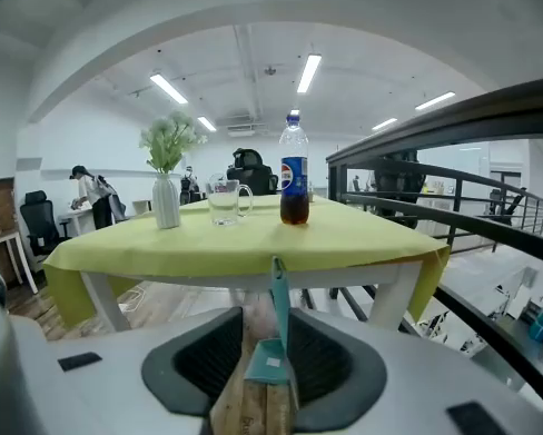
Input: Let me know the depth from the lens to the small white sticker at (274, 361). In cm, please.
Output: 67.7
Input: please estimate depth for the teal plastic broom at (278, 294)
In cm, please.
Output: 19.8
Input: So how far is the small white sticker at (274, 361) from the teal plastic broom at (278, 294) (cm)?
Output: 78.3
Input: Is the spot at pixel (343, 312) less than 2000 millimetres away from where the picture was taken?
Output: yep
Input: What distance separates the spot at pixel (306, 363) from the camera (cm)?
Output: 7.2
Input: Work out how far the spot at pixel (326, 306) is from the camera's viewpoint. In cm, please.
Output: 95.3
